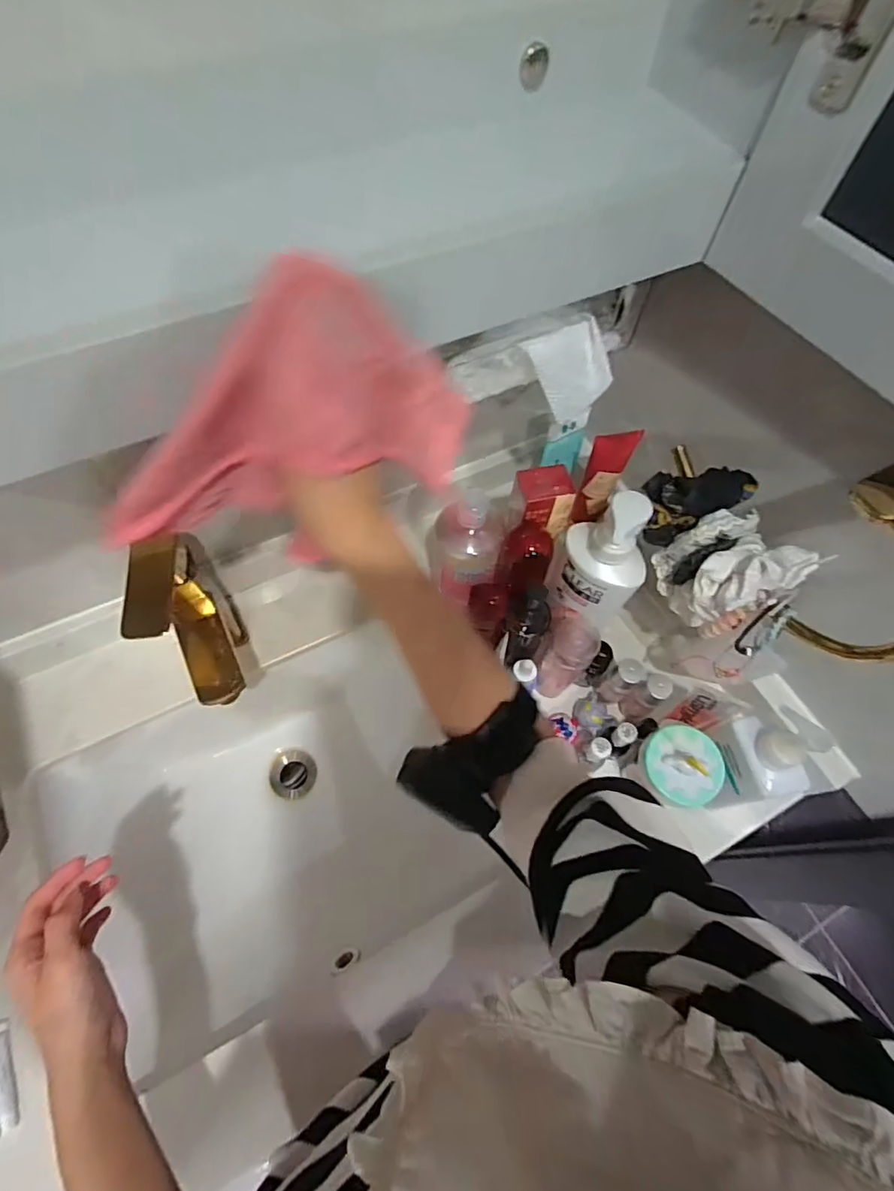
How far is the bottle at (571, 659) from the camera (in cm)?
54.2
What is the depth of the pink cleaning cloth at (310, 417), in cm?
28.9
